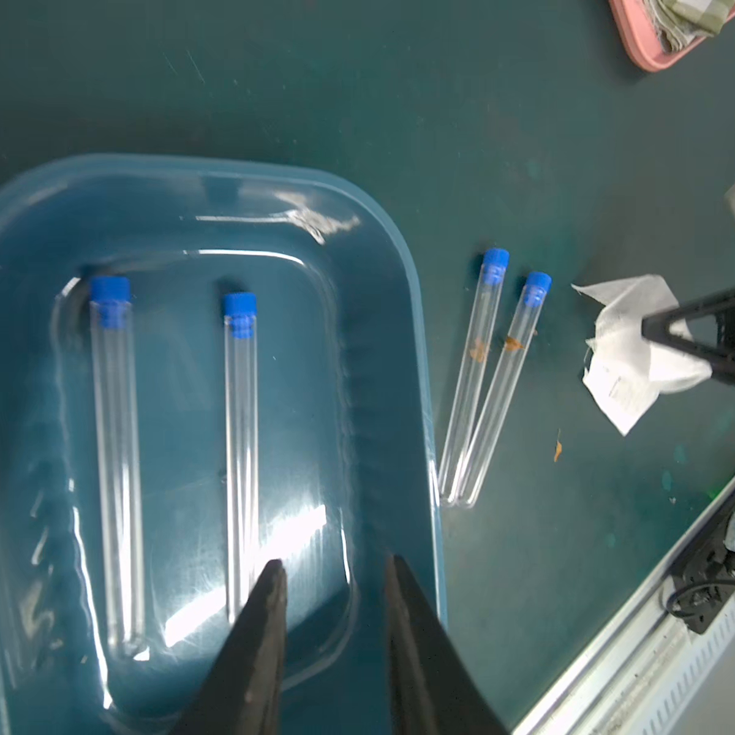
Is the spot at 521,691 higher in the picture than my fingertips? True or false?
False.
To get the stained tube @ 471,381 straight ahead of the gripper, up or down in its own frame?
Down.
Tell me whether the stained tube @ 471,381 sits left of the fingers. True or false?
False.
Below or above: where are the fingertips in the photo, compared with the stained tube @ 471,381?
Below.
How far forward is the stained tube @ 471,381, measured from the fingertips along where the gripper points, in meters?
Around 0.173 m.
